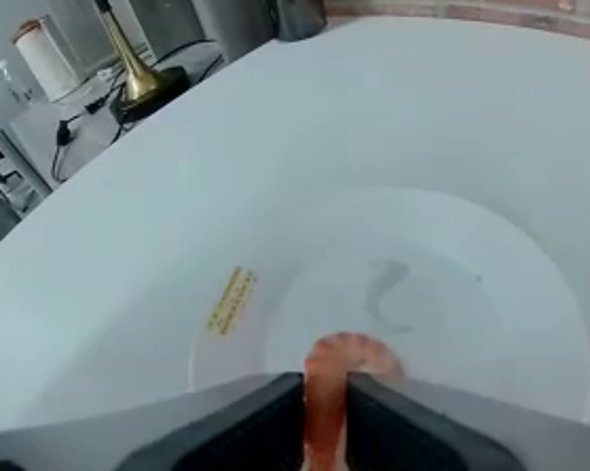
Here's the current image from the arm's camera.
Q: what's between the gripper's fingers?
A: it's got a curled pinkish-orange thing that looks like a shrimp.
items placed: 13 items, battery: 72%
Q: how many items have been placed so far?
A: 13 items have been placed.
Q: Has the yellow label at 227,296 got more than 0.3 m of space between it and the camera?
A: No
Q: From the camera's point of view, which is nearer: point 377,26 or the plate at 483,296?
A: The plate at 483,296
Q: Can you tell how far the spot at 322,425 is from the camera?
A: 0.106 m
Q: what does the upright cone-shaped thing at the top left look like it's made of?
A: it looks like shiny brass or some other gold-coloured metal.
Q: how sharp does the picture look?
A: a bit soft and blurry
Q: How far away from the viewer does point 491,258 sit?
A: 0.115 m
